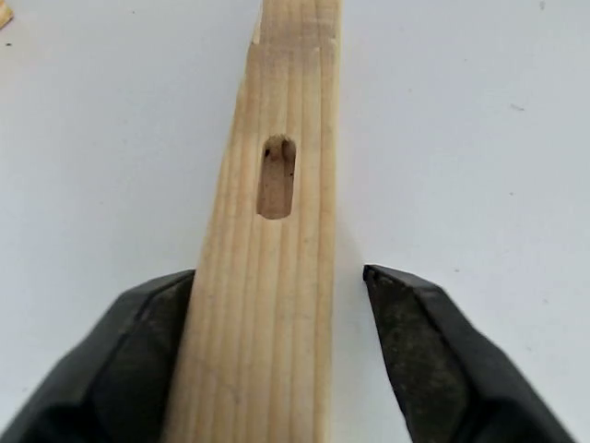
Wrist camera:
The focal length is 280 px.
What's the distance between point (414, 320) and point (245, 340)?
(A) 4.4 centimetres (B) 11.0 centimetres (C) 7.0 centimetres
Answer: A
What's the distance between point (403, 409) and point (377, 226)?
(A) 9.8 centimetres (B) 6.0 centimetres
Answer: B
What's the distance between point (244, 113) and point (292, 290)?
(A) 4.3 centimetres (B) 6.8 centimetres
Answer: B
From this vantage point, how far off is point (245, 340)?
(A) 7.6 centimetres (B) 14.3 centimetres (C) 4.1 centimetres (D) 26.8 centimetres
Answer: A
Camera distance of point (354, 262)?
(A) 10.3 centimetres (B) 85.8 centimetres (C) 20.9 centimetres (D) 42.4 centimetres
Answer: A
